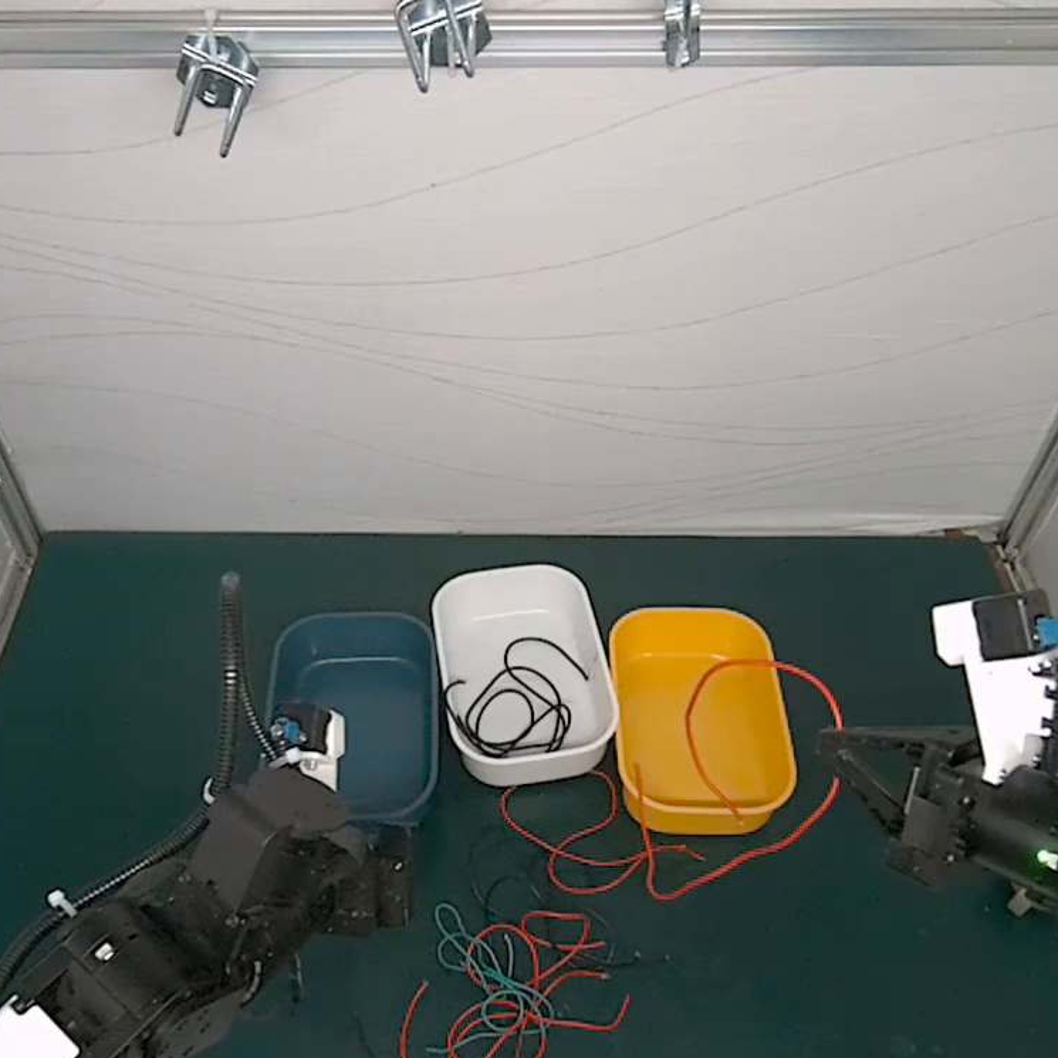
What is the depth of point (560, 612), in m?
1.122
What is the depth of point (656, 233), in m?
0.970
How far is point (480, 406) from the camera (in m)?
1.123
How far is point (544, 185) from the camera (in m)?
0.932
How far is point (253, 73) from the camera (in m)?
0.810
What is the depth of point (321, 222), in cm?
95.9
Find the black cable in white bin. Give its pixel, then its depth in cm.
(524, 712), 106.8 cm
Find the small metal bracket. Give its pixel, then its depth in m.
(682, 33), 0.796 m
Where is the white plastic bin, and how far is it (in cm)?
(524, 655), 111.7 cm
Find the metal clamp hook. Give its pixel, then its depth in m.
(215, 67), 0.811 m
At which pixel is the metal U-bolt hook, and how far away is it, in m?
(442, 27), 0.780 m
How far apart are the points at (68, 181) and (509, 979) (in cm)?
80.3
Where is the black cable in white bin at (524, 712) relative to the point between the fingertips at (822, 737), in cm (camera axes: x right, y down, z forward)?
-15.7, 2.1, 46.1
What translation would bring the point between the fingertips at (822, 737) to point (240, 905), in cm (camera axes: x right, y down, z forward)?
-32.0, 7.6, -8.2
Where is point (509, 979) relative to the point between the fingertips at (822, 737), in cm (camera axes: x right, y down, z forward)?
-17.7, 23.5, 28.2
